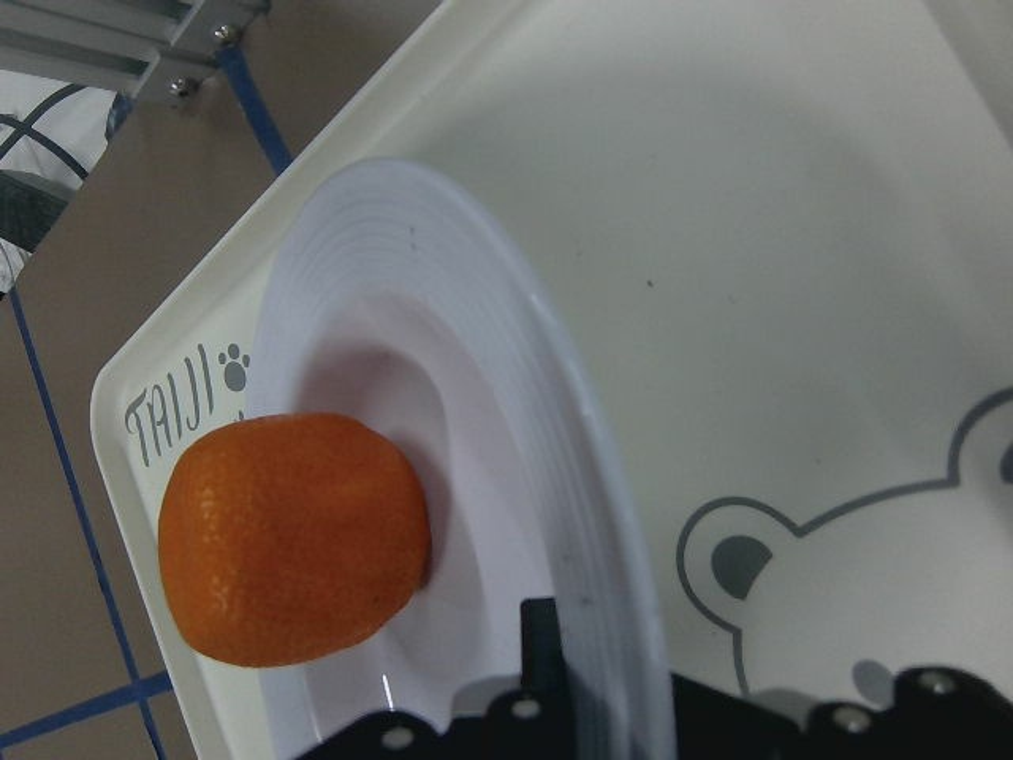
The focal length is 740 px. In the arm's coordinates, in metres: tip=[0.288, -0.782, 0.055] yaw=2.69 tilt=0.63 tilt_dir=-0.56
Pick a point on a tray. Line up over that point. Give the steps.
Tray: at (760, 284)
Where the gripper would land: (657, 585)
Error right in the picture ≈ 0.029 m
Error up in the picture ≈ 0.078 m
Picture right, in the arm's axes = (cos(yaw), sin(yaw)) = (cos(2.69), sin(2.69)) = (-0.900, 0.436)
Picture up, in the arm's axes = (-sin(yaw), cos(yaw)) = (-0.436, -0.900)
Move = error right × picture right + error up × picture up = 0.029 × (-0.900, 0.436) + 0.078 × (-0.436, -0.900) = (-0.060, -0.058) m
Goal = tip + move = (0.288, -0.782) + (-0.060, -0.058) = (0.228, -0.840) m
Length of the move = √((-0.060)² + (-0.058)²) = 0.083 m
Lined up already (within 0.02 m)? 0.083 ≥ 0.02, so no
